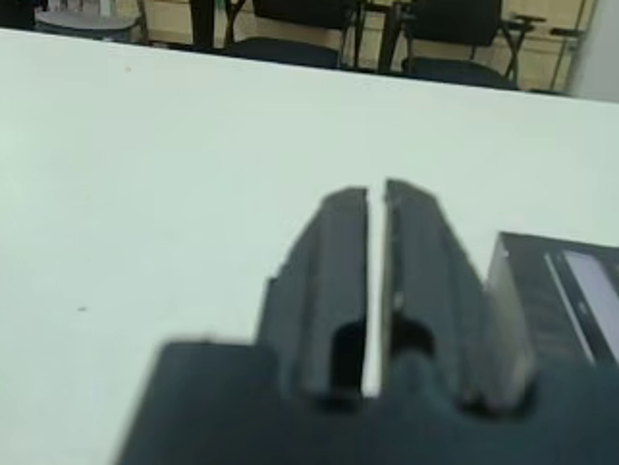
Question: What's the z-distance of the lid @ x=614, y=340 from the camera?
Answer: 17.1 cm

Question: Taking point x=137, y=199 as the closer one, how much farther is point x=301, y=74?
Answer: 29.4 cm

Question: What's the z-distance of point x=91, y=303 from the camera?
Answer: 21.6 cm

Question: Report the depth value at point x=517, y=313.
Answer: 18.6 cm

